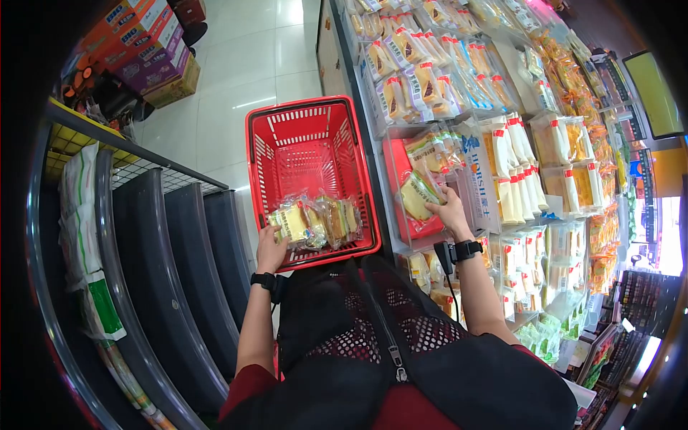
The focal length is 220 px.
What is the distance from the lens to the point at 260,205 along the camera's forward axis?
1.832ft

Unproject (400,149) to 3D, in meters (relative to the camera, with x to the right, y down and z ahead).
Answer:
(0.105, -0.206, 0.577)

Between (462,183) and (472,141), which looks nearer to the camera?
(472,141)

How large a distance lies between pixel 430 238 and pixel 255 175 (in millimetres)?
528

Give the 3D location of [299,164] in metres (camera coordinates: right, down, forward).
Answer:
(-0.246, -0.235, 0.823)

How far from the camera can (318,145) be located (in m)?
0.826

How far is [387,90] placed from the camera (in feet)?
1.602

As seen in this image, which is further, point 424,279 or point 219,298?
point 219,298

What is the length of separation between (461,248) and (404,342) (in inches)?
10.61

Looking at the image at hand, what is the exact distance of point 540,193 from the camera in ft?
1.474

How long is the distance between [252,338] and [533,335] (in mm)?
748

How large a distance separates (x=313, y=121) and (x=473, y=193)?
548 millimetres

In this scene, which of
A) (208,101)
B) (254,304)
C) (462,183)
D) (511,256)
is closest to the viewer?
(254,304)

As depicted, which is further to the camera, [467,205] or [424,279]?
[467,205]

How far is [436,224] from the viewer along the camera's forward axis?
1.946 ft

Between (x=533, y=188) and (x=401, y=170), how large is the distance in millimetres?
374

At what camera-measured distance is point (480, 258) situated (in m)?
0.379

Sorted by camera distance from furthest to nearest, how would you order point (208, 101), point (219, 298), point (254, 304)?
point (208, 101) > point (219, 298) > point (254, 304)

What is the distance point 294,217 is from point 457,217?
415mm

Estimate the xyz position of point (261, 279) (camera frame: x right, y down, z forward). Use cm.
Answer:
(-21.3, 11.8, 42.0)

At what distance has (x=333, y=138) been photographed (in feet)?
2.634

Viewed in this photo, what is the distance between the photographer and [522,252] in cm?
45.3

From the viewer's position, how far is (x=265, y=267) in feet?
1.455
